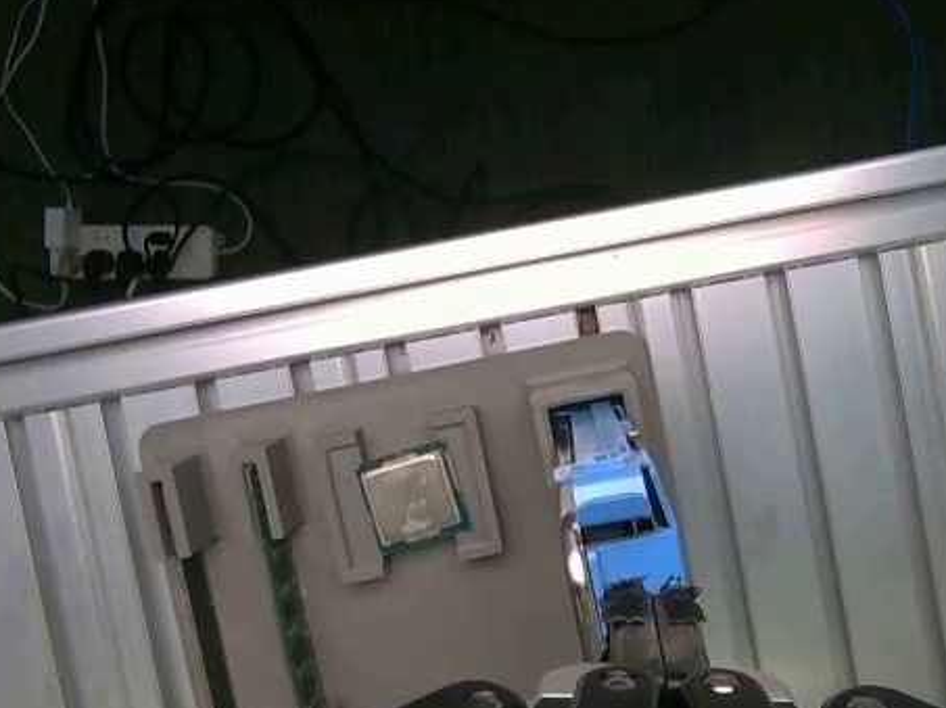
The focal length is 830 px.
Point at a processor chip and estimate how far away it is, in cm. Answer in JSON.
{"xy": [412, 496], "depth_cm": 32.0}
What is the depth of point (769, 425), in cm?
34.2
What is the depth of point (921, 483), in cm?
34.4
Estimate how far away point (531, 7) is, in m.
1.141
